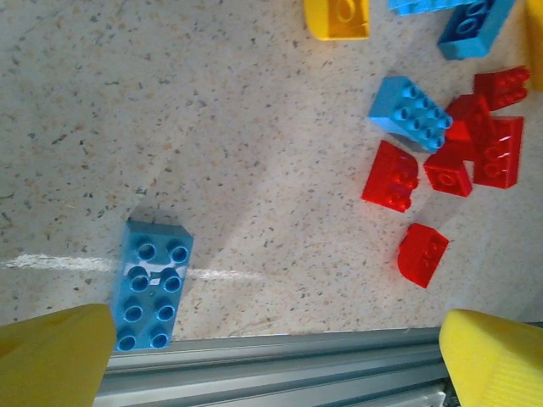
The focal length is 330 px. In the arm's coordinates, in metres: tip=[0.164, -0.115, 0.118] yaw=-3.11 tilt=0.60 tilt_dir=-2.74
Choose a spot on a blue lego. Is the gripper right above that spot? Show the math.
Blue lego: at (155, 250)
Going straight down, the gripper lands at: (176, 226)
Offset right in the image ≈ -0.013 m
Offset up in the image ≈ -0.008 m
Image right, in the arm's axes = (cos(yaw), sin(yaw)) = (cos(-3.11), sin(-3.11)) = (-1.000, -0.032)
Image up, in the arm's axes = (-sin(yaw), cos(yaw)) = (0.032, -1.000)
Move = offset right × image right + offset up × image up = -0.013 × (-1.000, -0.032) + (-0.008) × (0.032, -1.000) = (0.013, 0.008) m
Target = tip + move = (0.164, -0.115) + (0.013, 0.008) = (0.177, -0.107) m
Distance to move = √(0.013² + 0.008²) = 0.015 m
Lined up (within 0.02 m)? 0.015 < 0.02, so yes
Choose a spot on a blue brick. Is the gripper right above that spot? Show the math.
Blue brick: at (472, 30)
Going straight down, the gripper lands at: (176, 226)
Offset right in the image ≈ 0.219 m
Offset up in the image ≈ 0.115 m
Image right, in the arm's axes = (cos(yaw), sin(yaw)) = (cos(-3.11), sin(-3.11)) = (-1.000, -0.032)
Image up, in the arm's axes = (-sin(yaw), cos(yaw)) = (0.032, -1.000)
Move = offset right × image right + offset up × image up = 0.219 × (-1.000, -0.032) + 0.115 × (0.032, -1.000) = (-0.215, -0.122) m
Target = tip + move = (0.164, -0.115) + (-0.215, -0.122) = (-0.051, -0.237) m
Distance to move = √((-0.215)² + (-0.122)²) = 0.247 m
Lined up (within 0.02 m)? 0.247 ≥ 0.02, so no
